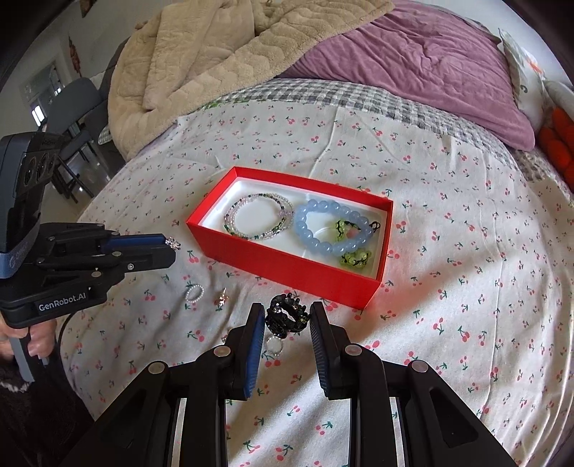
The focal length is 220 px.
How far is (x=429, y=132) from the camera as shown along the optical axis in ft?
0.935

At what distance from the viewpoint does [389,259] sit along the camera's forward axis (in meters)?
0.217

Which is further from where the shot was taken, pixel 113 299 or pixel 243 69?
pixel 243 69

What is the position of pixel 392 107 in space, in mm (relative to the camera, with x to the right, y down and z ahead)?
(210, -293, 338)

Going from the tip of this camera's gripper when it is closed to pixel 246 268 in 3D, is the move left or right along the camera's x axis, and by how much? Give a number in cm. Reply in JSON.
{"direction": "left", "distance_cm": 4.2}

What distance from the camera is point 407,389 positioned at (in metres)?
0.059

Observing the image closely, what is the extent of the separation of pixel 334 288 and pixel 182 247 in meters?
0.174

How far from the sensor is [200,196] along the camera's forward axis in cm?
27.7

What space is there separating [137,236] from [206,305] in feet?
0.324

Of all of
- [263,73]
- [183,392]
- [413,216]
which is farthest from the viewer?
[263,73]

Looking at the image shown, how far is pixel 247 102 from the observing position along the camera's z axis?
0.380 metres

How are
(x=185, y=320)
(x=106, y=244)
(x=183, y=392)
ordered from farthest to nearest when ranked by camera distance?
(x=185, y=320) > (x=106, y=244) > (x=183, y=392)

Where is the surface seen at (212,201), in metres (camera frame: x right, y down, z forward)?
(-0.080, -0.054, 0.218)

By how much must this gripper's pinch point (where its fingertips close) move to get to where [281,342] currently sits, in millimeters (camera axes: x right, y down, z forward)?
(-7, 43, 55)

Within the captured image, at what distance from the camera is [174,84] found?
0.488 metres

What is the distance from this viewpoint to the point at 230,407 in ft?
0.501

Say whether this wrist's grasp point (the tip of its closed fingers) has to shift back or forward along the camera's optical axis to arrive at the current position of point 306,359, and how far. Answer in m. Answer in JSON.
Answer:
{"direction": "forward", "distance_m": 0.039}

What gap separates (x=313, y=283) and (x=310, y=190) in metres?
0.098

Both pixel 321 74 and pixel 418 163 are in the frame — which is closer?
pixel 418 163

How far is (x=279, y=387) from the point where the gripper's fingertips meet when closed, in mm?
79

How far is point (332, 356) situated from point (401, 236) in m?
0.195

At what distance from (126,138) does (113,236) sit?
64.3 cm

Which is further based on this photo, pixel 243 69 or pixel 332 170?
pixel 243 69

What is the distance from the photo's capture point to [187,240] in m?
0.241

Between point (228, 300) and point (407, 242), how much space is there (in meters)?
0.201

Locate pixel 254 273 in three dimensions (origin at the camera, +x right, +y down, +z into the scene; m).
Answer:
(-0.034, 0.021, 0.219)

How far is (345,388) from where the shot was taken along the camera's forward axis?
6.5 centimetres
